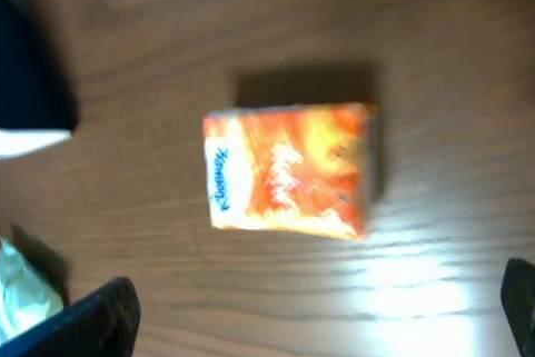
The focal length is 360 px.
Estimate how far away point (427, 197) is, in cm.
15.9
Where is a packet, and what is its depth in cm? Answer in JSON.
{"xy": [288, 172], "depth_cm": 14.9}
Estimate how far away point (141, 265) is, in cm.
25.5
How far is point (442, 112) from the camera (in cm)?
14.7
